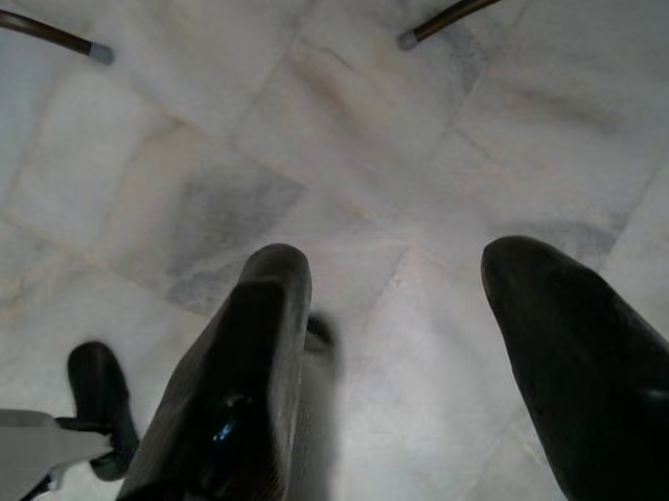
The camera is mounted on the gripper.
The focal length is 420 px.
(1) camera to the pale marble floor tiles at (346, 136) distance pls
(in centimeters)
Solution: 64.1 centimeters
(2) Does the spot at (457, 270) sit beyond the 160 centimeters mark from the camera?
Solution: no
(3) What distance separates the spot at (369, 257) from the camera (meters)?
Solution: 0.645 meters
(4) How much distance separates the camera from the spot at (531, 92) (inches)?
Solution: 26.1 inches
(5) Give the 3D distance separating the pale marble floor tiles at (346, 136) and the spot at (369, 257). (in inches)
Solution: 7.4 inches
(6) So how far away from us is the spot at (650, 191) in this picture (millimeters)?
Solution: 676 millimeters
